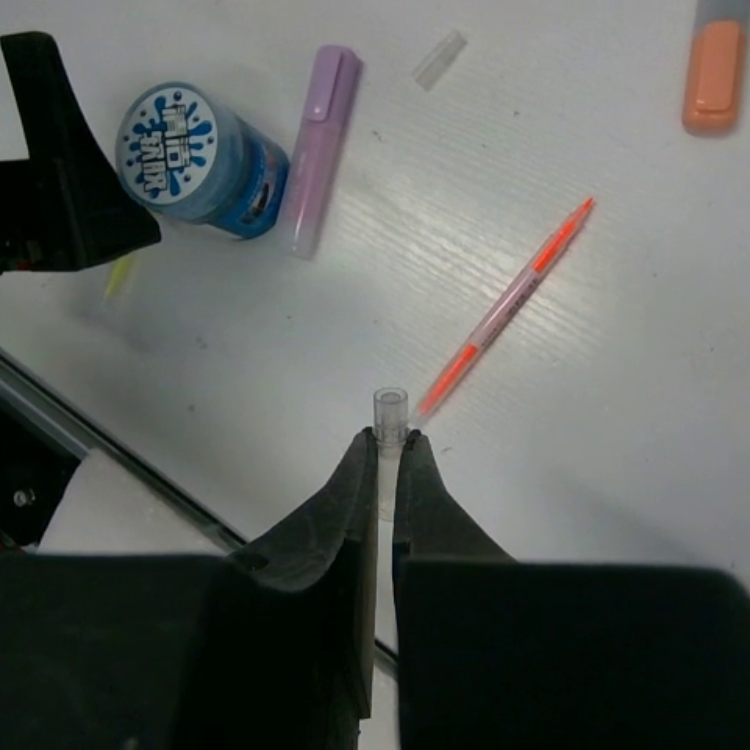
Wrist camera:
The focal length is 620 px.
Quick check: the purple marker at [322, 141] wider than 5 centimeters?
No.
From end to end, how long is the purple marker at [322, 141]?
11.5 centimeters.
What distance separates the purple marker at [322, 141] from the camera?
33.3 centimeters.
